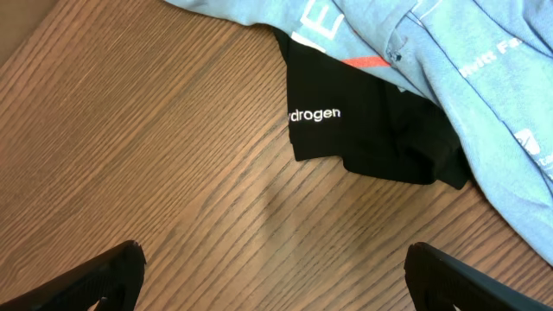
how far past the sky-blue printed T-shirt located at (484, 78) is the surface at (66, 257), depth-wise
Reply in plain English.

Looks like 3 inches.

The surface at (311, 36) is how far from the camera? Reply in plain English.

About 9 inches.

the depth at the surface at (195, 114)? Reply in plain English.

It's about 10 inches away.

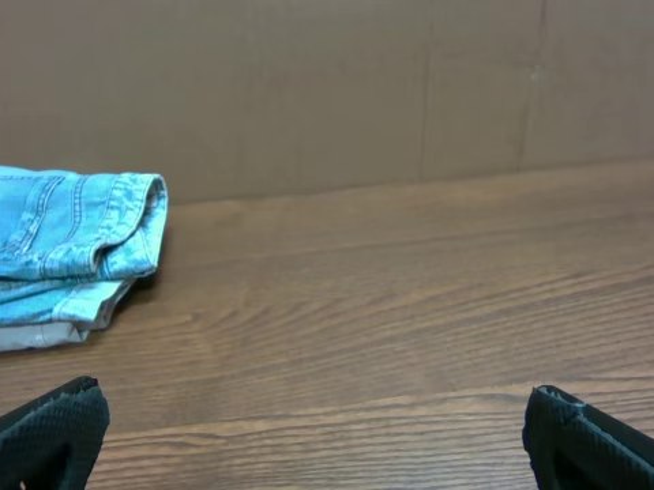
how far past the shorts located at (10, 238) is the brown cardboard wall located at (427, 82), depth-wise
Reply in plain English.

Looks like 7 inches.

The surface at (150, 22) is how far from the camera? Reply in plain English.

About 20 inches.

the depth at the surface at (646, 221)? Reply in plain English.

It's about 20 inches away.

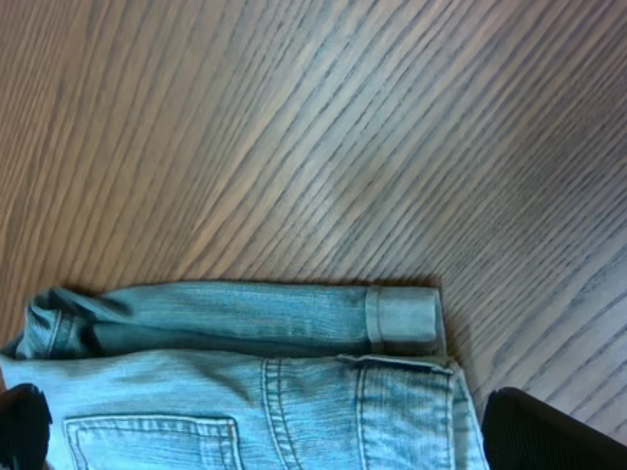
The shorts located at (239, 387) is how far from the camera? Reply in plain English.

About 10 inches.

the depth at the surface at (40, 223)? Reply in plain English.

It's about 12 inches away.

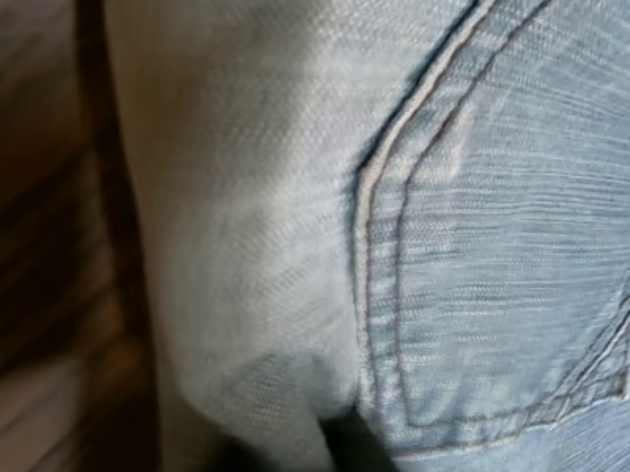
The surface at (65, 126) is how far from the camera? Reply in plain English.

About 3 inches.

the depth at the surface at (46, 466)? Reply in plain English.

It's about 4 inches away.

